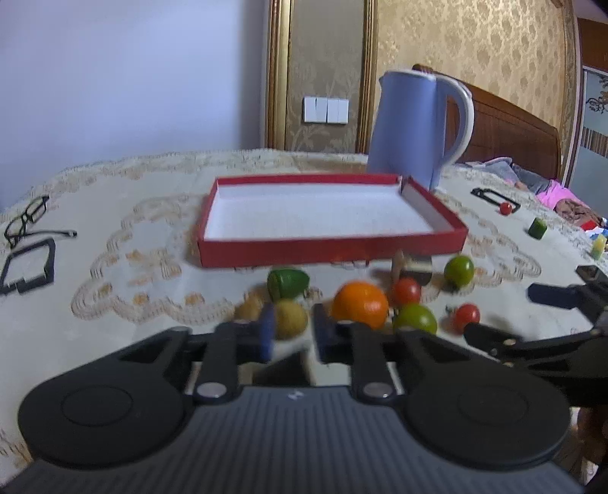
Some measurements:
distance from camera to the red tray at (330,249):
0.28 m
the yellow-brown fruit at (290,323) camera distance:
0.20 m
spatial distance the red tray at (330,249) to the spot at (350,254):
0.02 m
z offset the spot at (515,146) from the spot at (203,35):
0.51 m
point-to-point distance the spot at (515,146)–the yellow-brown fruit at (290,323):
1.83 m
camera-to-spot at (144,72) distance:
0.75 m
